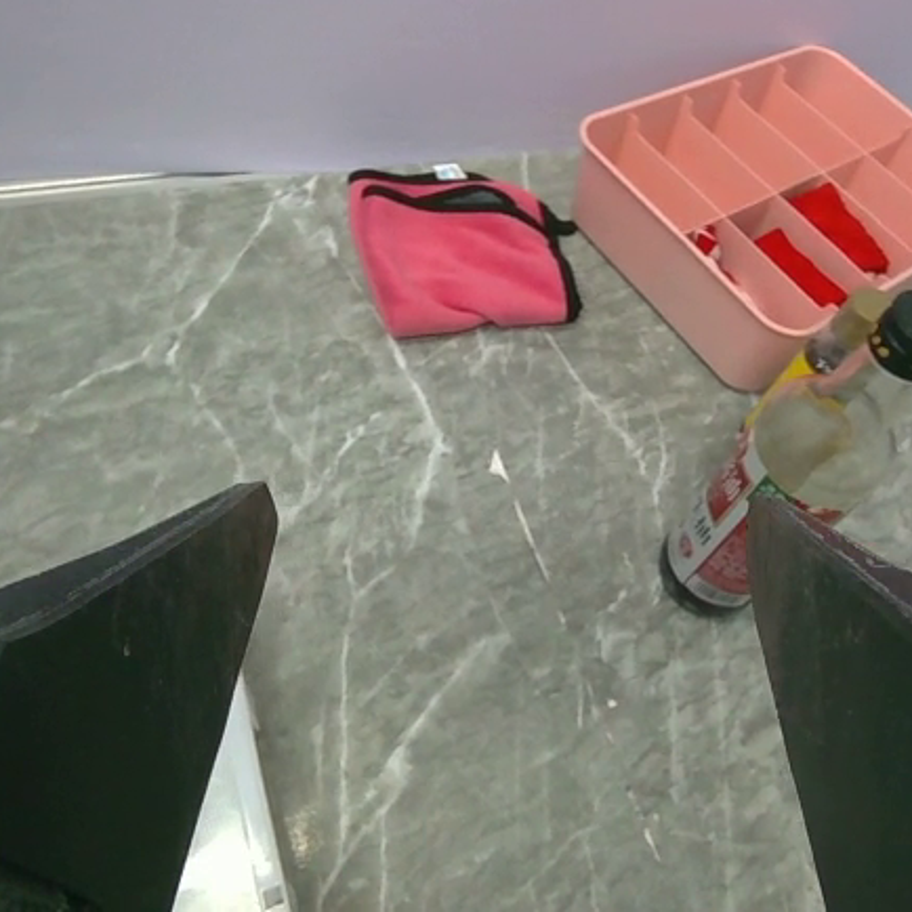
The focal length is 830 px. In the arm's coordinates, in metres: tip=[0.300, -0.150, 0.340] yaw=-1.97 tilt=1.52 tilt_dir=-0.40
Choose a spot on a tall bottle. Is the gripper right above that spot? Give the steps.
Tall bottle: pixel (797, 461)
Spot straight below the gripper: (398, 832)
Offset right in the image ~ 0.152 m
Offset up in the image ~ 0.131 m
Image right, in the arm's axes = (cos(yaw), sin(yaw)) = (cos(-1.97), sin(-1.97)) = (-0.389, -0.921)
Image up, in the arm's axes = (-sin(yaw), cos(yaw)) = (0.921, -0.389)
Move = offset right * image right + offset up * image up = 0.152 * (-0.389, -0.921) + 0.131 * (0.921, -0.389) = (0.062, -0.191) m
Goal = tip + move = (0.300, -0.150) + (0.062, -0.191) = (0.362, -0.341) m
Length of the move = sqrt(0.062**2 + (-0.191)**2) = 0.201 m
Lined up (within 0.02 m)? 0.201 >= 0.02, so no
